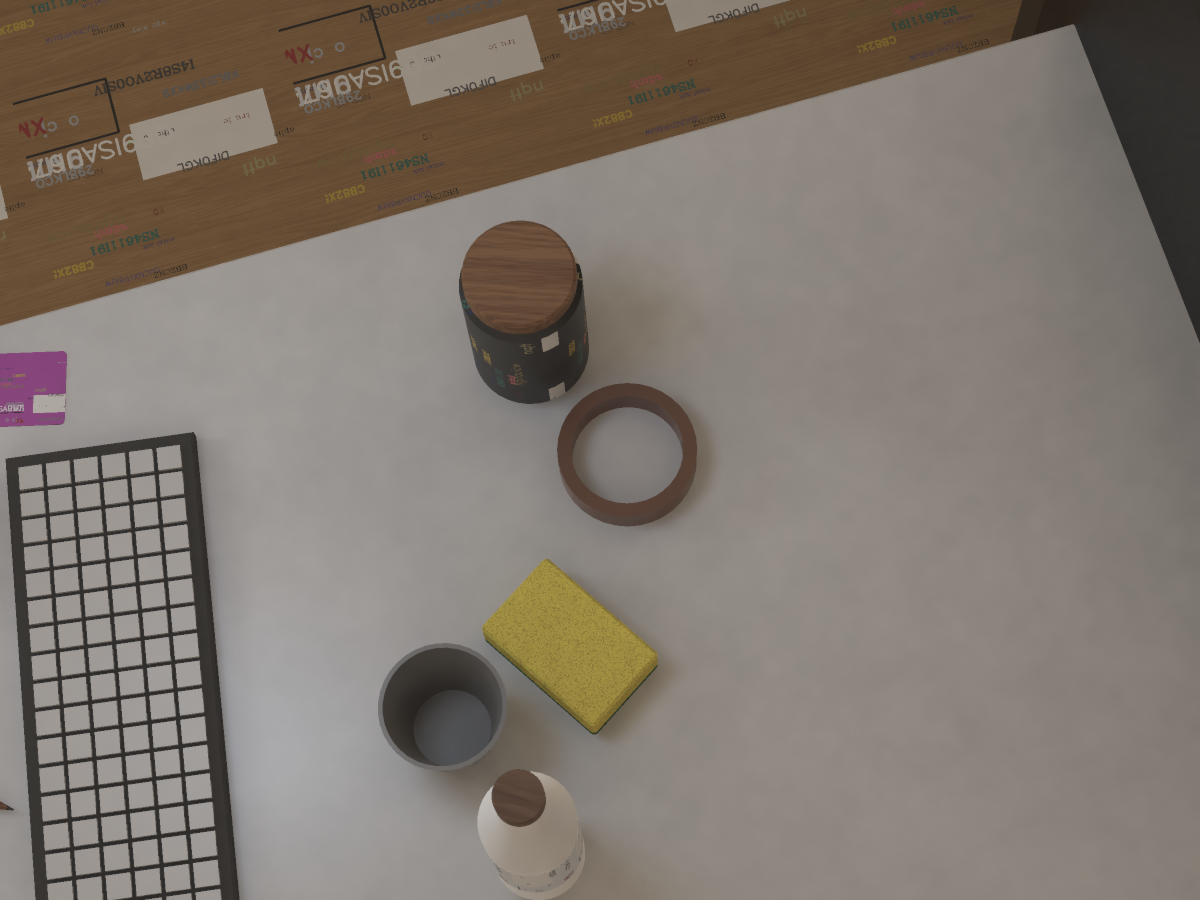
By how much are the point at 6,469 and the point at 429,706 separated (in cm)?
33.6

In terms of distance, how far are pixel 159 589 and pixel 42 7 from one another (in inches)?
53.90

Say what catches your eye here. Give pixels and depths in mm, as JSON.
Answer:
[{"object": "bottle", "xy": [532, 834], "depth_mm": 1407}]

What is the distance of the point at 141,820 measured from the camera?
158.2 cm

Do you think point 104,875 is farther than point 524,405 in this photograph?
No

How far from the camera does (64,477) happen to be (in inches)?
65.13

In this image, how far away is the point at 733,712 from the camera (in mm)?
1610

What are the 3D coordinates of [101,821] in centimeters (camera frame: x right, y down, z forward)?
(-32.5, 24.2, 158.3)

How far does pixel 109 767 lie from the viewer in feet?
5.228

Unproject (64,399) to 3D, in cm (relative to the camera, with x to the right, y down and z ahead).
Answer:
(-37.2, -3.5, 168.9)

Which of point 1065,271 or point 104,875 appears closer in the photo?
point 104,875

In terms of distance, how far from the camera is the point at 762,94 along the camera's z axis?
2748mm

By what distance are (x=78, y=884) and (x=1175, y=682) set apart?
730 mm

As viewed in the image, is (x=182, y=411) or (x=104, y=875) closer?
(x=104, y=875)

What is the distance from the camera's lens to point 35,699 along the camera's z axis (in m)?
1.609

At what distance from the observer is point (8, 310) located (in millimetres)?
2695

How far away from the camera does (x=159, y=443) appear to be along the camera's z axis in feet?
5.456

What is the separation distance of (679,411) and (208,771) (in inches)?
15.54
